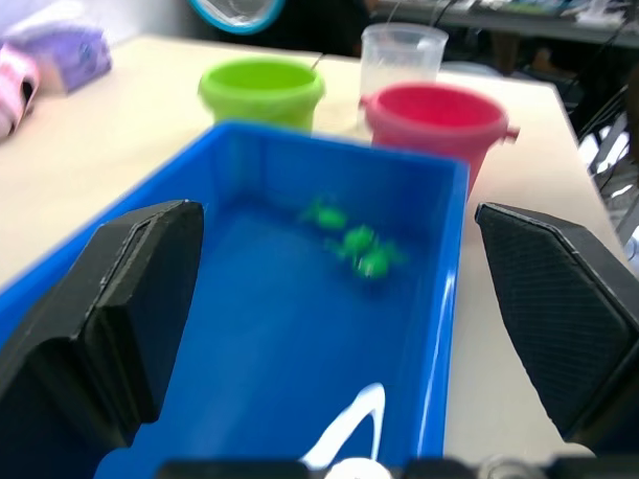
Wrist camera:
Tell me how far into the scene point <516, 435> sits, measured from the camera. Depth: 0.194 m.
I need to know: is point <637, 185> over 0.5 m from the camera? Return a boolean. True
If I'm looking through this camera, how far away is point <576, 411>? About 0.066 m.
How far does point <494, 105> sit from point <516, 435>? It comes to 0.257 m.
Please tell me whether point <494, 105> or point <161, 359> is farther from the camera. My answer is point <494, 105>.
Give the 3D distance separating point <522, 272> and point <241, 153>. 0.272 m or so.
